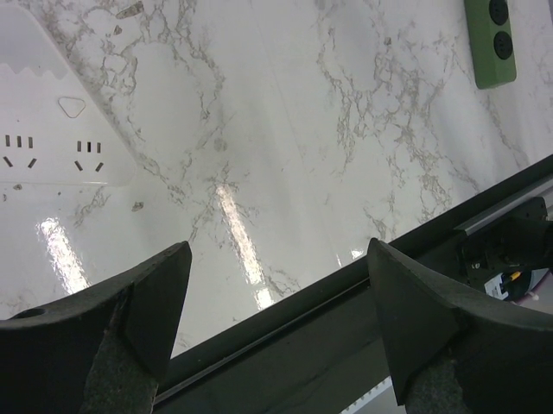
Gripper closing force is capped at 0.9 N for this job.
Prompt: Estimate the distance from the camera to the green power strip at column 492, row 44. Reply in plain English.
Response: That's 44 centimetres.

Prompt: Measure the straight-line distance from the surface at column 378, row 120 to the black rail at column 346, row 346. Reply in plain English.
Response: My estimate is 26 centimetres.

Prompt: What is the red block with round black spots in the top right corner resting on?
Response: The block is green; it's on a marbled surface.

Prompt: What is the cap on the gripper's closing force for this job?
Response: The closing force is capped at 0.9 N.

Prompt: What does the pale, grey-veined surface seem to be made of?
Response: Marble or a marble-look material.

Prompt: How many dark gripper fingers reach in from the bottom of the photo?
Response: There are two dark gripper fingers.

Prompt: Find which of the black rail at column 346, row 346 and the spot at column 52, row 147 lies farther from the camera. Reply in plain English.
Response: The black rail is deeper.

